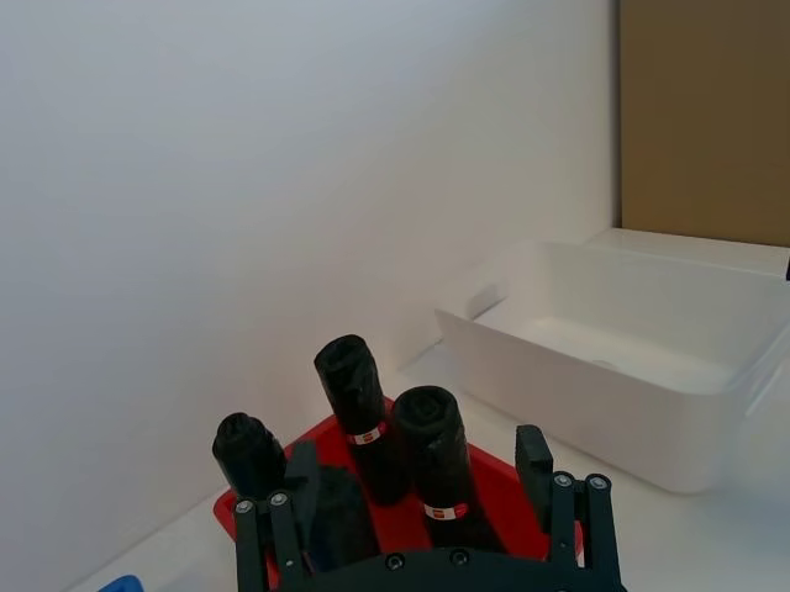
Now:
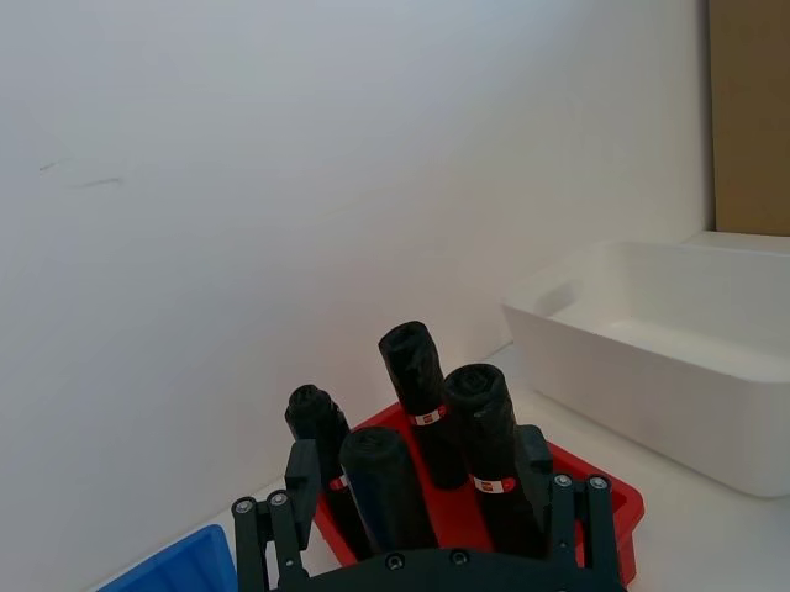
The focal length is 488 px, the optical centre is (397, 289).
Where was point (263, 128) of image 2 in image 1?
[174, 117]
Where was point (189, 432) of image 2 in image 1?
[90, 465]
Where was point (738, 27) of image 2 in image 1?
[644, 38]
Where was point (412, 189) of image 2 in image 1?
[341, 187]
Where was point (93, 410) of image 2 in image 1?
out of view
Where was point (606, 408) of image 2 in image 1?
[540, 413]
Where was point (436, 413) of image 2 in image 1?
[376, 431]
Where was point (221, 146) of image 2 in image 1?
[123, 135]
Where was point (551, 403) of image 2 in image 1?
[483, 407]
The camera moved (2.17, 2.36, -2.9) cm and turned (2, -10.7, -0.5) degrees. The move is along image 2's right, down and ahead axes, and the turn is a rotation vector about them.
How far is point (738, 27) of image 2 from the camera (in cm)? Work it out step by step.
Same point in image 1: (644, 38)
Lens distortion: small
Without the rotation = (644, 38) rotated by (-2, 10.7, 0.5) degrees = (768, 33)
Shift in x = 768 - 738 = 30 px
Pixels from centre = 768 - 397 = 371 px
Depth = (focal length * move right - pixels from centre * move ahead) / shift = (488 * 2.17 - 371 * (-2.9)) / 30 = (1058.96 - (-1075.9)) / 30 = 2134.86 / 30 = 71.2 cm
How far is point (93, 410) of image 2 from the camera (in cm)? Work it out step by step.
Same point in image 1: out of view, so can't triangulate
Depth by eye ≈ 44.0 cm
